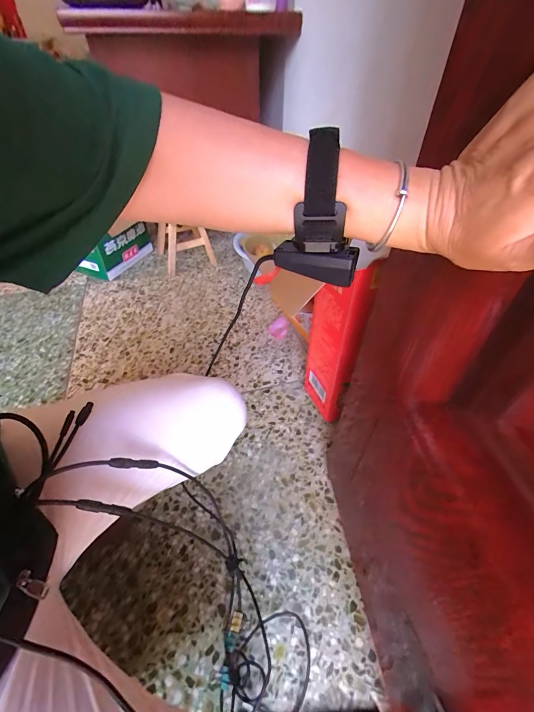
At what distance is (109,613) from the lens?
57.0 cm

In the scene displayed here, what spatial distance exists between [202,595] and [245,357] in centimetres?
59.9

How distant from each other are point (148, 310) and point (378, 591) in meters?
1.031

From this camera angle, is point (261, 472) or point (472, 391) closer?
point (472, 391)

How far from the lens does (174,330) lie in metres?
1.095

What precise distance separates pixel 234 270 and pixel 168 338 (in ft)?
1.506

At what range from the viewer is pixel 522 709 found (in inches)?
8.96

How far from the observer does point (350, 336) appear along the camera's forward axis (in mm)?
669

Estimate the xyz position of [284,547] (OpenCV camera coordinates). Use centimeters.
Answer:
(3.3, 37.5, 64.0)

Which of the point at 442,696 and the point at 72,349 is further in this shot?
the point at 72,349

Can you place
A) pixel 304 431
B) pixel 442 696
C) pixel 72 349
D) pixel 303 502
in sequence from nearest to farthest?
pixel 442 696 → pixel 303 502 → pixel 304 431 → pixel 72 349

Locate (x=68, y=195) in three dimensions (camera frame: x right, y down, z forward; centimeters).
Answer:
(-13.7, -11.1, 22.6)

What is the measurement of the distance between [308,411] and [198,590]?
455 millimetres

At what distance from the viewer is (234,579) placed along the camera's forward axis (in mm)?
605

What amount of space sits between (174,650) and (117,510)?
1.170 feet

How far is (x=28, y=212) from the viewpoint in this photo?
0.757 feet

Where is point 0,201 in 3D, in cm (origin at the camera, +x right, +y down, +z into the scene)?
(-18.2, -10.6, 22.4)

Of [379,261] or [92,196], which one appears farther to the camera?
[379,261]

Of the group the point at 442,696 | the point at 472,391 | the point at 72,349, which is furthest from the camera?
the point at 72,349

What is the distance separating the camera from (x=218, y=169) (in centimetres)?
22.0

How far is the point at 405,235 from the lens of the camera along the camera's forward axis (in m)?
0.227

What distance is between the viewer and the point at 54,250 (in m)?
0.249

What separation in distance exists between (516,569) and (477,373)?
143 mm
